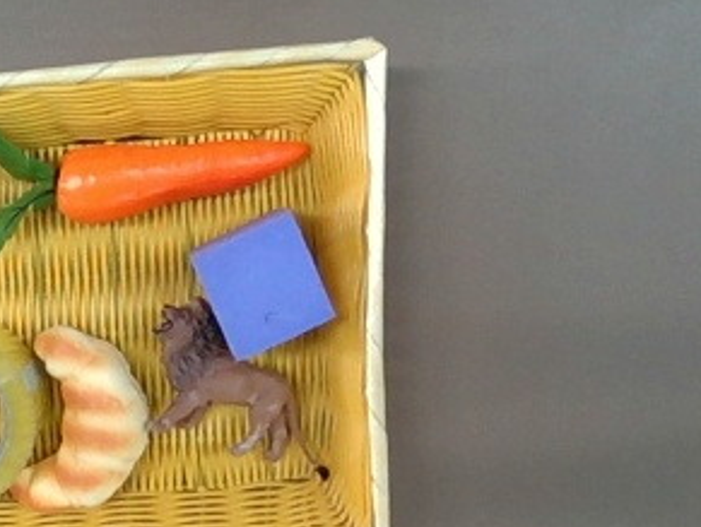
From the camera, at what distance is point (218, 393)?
53.1 cm

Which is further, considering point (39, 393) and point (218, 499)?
point (218, 499)

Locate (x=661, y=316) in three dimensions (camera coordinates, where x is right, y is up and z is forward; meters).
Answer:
(0.185, -0.034, 0.602)

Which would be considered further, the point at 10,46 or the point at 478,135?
the point at 478,135

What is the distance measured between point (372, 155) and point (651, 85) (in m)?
0.186

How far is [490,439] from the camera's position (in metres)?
0.596

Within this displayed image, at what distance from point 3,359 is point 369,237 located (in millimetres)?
213

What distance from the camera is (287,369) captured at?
1.832 feet

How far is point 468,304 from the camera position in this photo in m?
0.584

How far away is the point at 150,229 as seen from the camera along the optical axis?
54.7cm

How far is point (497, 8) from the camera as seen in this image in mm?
566

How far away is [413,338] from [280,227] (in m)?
0.128

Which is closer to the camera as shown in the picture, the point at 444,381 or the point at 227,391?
the point at 227,391

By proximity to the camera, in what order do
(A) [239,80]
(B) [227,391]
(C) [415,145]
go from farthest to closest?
(C) [415,145] > (B) [227,391] > (A) [239,80]

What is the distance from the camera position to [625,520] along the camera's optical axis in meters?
0.616

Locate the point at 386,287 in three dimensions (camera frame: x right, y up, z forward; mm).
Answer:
(20, -15, 575)

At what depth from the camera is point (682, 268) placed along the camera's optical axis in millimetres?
601

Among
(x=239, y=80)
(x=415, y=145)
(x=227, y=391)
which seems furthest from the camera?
(x=415, y=145)

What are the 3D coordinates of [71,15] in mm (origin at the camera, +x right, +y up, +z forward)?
(-160, 142, 530)

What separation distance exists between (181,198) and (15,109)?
0.103 meters

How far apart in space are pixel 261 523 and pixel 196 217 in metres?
0.187

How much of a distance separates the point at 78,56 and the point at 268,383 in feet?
0.717

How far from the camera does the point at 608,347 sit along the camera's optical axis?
0.600m
